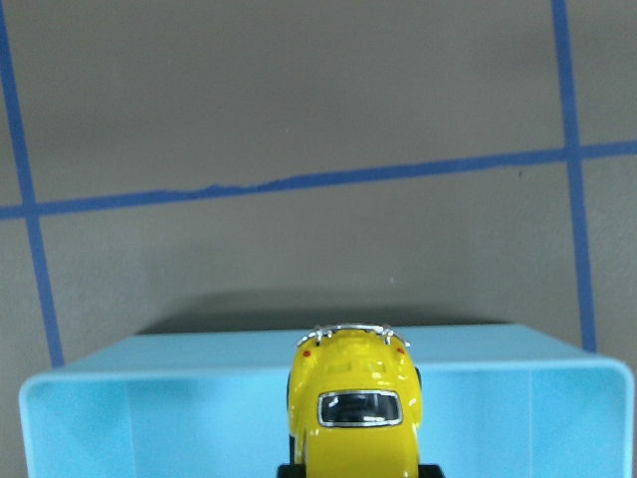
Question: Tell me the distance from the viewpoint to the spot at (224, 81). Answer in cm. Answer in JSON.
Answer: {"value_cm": 34.1}

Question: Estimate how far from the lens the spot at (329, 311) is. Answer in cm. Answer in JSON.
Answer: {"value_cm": 35.6}

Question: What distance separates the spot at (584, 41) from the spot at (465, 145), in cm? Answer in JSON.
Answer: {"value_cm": 11.9}

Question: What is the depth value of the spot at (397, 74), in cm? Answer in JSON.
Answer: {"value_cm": 34.4}

